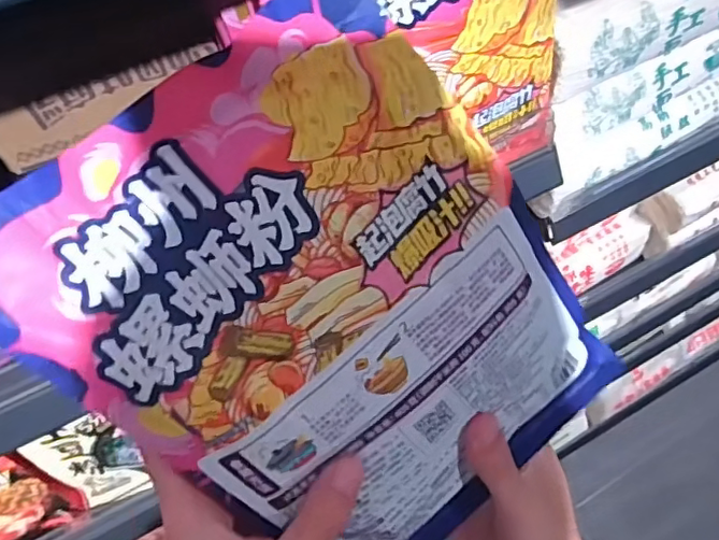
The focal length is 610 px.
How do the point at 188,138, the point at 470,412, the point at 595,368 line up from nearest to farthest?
1. the point at 188,138
2. the point at 470,412
3. the point at 595,368

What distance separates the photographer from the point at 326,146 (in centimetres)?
24.0

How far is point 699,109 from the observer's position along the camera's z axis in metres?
0.517

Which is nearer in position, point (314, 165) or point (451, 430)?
point (314, 165)

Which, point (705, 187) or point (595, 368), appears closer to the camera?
point (595, 368)

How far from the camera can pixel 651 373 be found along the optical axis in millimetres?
1371

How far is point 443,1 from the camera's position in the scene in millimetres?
341

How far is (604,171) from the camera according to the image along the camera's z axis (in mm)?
507

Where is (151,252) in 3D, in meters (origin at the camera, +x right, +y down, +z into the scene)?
(-0.077, -0.008, 0.241)

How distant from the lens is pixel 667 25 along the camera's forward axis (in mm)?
420

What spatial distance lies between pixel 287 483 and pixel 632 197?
42.6 centimetres

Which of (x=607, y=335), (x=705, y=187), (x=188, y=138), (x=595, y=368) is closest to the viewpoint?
(x=188, y=138)

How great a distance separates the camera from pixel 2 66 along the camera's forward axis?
43.8cm

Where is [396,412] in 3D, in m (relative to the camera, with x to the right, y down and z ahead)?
(0.017, 0.060, 0.267)

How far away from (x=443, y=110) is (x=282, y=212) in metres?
0.076

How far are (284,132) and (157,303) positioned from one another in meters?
0.080

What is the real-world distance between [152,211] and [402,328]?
10.7cm

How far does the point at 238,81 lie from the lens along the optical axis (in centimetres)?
22.5

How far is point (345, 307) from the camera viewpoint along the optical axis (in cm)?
24.9

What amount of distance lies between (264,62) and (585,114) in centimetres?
32.3

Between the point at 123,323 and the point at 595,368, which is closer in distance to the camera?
the point at 123,323

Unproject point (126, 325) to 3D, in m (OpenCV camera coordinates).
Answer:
(-0.083, 0.019, 0.238)

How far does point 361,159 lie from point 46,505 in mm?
512
